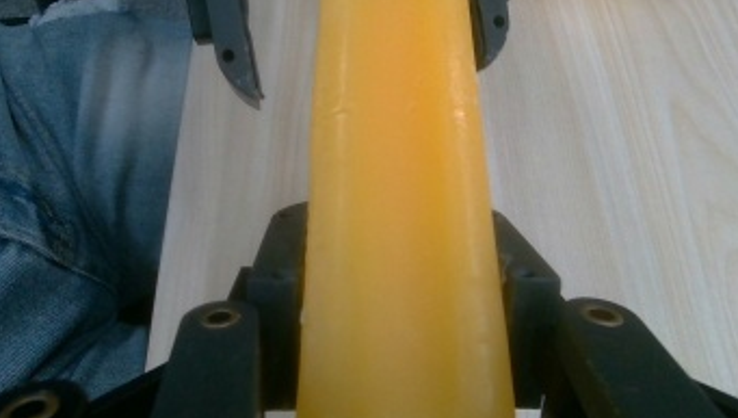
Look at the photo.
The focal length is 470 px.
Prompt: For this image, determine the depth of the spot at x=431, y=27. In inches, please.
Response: 3.3

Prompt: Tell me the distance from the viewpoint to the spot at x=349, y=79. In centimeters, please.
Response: 8.2

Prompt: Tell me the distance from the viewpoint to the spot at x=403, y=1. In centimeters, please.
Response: 8.4

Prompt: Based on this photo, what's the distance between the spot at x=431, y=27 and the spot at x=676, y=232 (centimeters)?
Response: 18.5

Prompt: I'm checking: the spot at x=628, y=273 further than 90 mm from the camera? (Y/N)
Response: Y

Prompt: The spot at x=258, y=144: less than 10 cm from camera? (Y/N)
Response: N

